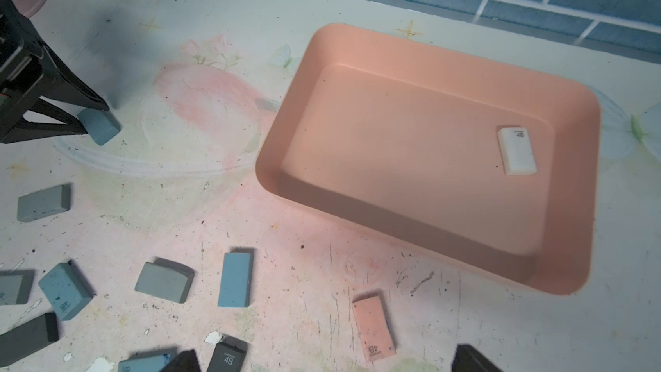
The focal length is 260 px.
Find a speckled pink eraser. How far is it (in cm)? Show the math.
Pixel: (374, 335)
Opposite edges: (359, 333), (386, 325)
Apparent span = sqrt((386 - 359)^2 + (333 - 325)^2) = 28 px
True span: about 2.4 cm
Depth = focal length * true span / apparent span = 260 * 2.4 / 28 = 22.3 cm
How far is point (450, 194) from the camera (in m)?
0.259
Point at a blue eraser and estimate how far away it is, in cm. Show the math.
Pixel: (67, 293)
Opposite edges: (51, 270), (78, 311)
Apparent span = sqrt((78 - 51)^2 + (311 - 270)^2) = 49 px
True span: about 4.7 cm
Depth = focal length * true span / apparent span = 260 * 4.7 / 49 = 24.9 cm
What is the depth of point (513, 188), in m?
0.260
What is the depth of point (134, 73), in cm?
32.5
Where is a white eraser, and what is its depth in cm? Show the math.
Pixel: (517, 154)
Opposite edges: (512, 127), (521, 174)
Apparent span = sqrt((521 - 512)^2 + (174 - 127)^2) = 48 px
True span: about 4.7 cm
Depth = focal length * true span / apparent span = 260 * 4.7 / 48 = 25.5 cm
